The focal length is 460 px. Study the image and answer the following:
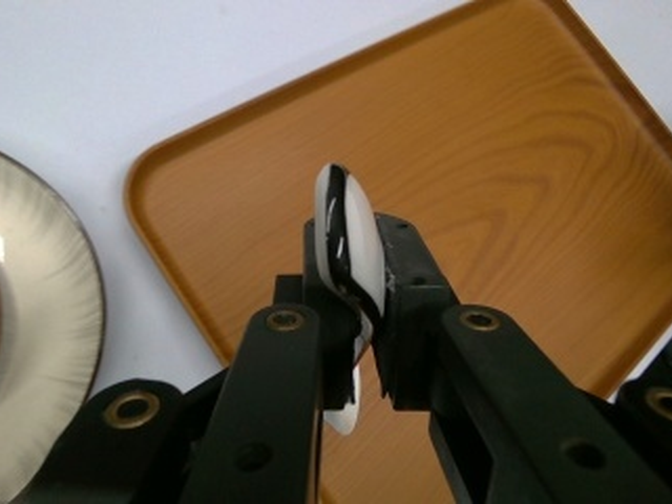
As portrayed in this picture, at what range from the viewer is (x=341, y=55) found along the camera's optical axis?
304 millimetres

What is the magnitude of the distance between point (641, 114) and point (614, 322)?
0.18 meters

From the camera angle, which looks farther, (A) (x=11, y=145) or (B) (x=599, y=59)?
(B) (x=599, y=59)

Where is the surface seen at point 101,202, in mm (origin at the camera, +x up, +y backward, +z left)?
(26, -233, 121)

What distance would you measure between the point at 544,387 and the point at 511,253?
255mm

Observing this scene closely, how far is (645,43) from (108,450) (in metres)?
0.52

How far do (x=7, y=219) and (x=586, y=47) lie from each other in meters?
0.43

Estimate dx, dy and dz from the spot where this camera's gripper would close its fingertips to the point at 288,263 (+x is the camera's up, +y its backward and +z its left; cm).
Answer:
(-1.1, -14.3, 2.8)

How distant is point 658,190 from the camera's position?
1.189ft

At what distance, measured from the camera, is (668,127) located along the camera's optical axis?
39.1 centimetres

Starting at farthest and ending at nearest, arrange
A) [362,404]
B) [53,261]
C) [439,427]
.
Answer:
[362,404] > [53,261] > [439,427]

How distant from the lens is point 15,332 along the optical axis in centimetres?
20.1

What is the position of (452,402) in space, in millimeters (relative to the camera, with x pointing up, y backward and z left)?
(-26, -79, -20)

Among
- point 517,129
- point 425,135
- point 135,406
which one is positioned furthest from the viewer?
point 517,129

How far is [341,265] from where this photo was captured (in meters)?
0.09

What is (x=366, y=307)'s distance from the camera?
9.0cm

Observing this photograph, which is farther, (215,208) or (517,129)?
(517,129)

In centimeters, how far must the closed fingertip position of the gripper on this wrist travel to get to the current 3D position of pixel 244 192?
15.8

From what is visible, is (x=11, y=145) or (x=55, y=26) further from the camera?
(x=55, y=26)

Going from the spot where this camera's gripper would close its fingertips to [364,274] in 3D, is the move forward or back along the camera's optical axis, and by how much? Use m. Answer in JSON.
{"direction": "back", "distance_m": 0.018}

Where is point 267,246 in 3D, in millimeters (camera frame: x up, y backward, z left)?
(3, -250, 38)

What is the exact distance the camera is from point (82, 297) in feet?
0.66

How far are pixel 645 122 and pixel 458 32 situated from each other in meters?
0.18

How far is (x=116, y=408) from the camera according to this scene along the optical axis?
0.06 meters

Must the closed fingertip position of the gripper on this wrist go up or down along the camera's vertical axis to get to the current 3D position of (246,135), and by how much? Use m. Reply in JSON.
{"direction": "up", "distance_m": 0.063}

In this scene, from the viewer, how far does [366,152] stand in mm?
286

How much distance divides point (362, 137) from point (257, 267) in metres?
0.11
